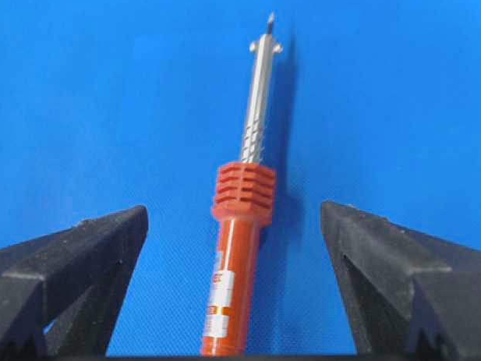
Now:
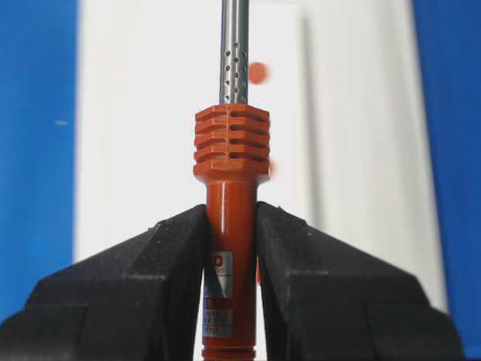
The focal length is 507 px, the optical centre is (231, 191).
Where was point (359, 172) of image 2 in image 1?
out of view
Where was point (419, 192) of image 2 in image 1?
out of view
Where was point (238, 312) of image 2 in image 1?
moved
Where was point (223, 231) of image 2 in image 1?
moved
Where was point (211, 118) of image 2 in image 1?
moved
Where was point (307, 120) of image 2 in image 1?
out of view
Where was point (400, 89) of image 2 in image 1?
out of view
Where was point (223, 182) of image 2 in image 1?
moved
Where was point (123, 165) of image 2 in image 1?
out of view
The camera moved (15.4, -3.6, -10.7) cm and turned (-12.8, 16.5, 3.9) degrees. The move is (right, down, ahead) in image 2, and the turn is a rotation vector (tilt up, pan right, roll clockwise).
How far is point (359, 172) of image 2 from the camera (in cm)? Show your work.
Same point in image 1: out of view, so can't triangulate
Depth by eye ≈ 33.0 cm
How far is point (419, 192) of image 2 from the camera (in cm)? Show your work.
Same point in image 1: out of view, so can't triangulate
Depth by eye ≈ 32.7 cm
